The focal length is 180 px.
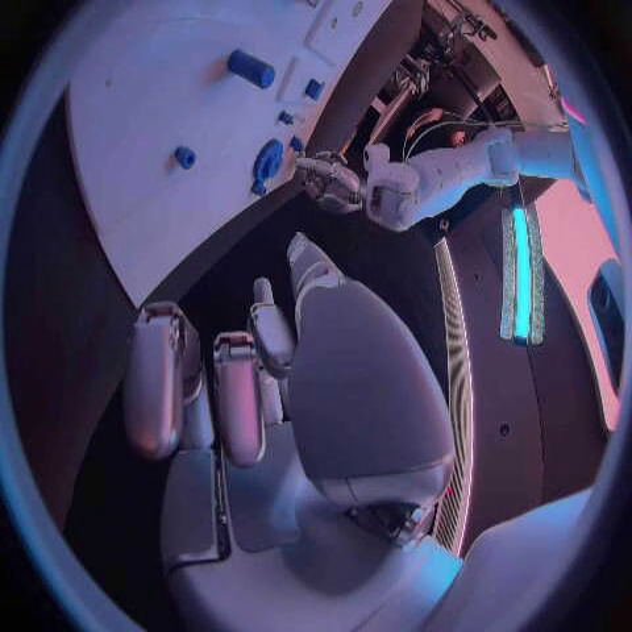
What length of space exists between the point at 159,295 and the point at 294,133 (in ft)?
0.99

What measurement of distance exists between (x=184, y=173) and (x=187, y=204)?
0.126 ft

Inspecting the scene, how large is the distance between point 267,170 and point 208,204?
104mm

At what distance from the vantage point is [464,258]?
68.38 inches

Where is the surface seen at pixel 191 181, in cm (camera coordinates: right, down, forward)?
(-12.1, -10.9, 13.5)

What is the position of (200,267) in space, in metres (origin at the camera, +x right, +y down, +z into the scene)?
(-0.197, -0.069, 0.276)

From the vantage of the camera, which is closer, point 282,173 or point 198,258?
point 198,258

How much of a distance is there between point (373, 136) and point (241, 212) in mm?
1624

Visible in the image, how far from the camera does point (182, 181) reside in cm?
12.3

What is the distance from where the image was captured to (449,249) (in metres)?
2.04

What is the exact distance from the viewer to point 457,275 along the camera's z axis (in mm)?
1708

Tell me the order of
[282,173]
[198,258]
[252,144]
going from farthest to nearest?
[282,173] → [198,258] → [252,144]

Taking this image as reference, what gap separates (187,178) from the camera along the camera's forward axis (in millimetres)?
128

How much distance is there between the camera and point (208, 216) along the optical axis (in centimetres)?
20.4

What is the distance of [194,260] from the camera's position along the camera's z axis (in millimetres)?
244

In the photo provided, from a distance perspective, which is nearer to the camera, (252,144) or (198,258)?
(252,144)

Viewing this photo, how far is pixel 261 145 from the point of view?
20.1cm

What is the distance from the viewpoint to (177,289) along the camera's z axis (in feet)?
0.78

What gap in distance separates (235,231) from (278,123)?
185mm

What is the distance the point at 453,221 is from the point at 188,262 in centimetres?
337.0

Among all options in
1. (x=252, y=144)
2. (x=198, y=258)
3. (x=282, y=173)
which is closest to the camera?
(x=252, y=144)

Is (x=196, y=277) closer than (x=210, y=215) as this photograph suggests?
No

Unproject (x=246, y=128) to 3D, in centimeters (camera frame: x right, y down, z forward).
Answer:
(-7.4, -17.3, 15.3)
